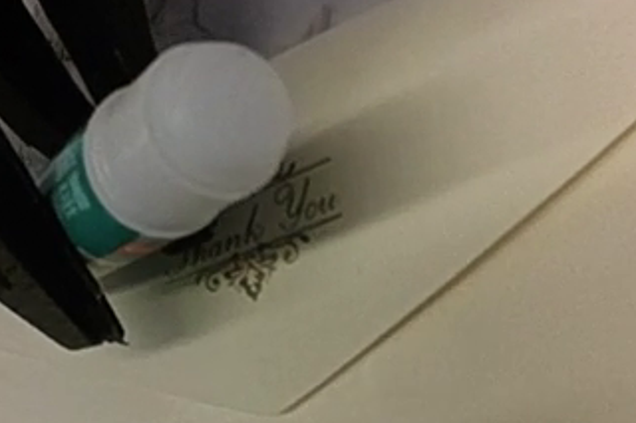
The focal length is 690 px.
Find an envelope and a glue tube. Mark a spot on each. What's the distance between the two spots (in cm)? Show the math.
Envelope: pixel (589, 358), depth ≈ 8.5 cm
Glue tube: pixel (185, 140), depth ≈ 6.6 cm
Gap across the image ≈ 5.6 cm
Depth gap = 8.5 - 6.6 = 1.9 cm
Distance = √(gap across the image² + depth gap²) = √(5.6² + 1.9²) = 5.9 cm
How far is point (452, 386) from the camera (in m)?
0.09
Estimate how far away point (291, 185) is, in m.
0.11
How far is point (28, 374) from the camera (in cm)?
13.7
